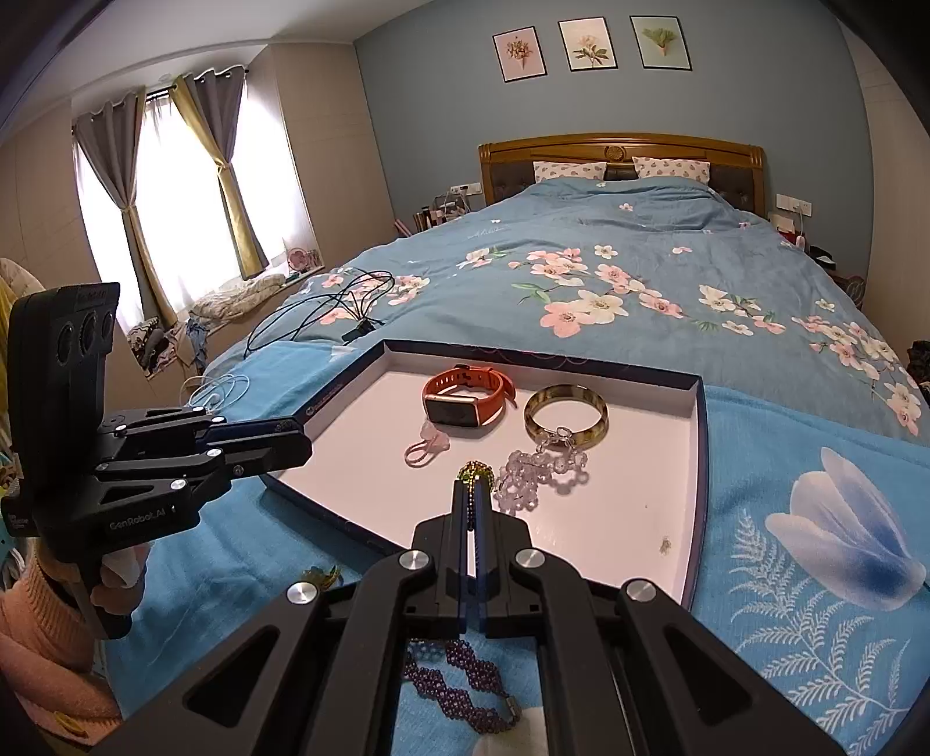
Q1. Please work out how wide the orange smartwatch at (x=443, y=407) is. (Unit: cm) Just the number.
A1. 6.8

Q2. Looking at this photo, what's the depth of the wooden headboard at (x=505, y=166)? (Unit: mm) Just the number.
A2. 1921

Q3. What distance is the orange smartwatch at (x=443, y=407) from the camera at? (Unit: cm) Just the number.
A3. 26.6

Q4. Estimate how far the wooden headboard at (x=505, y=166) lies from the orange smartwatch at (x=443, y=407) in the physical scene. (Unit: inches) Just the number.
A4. 89.0

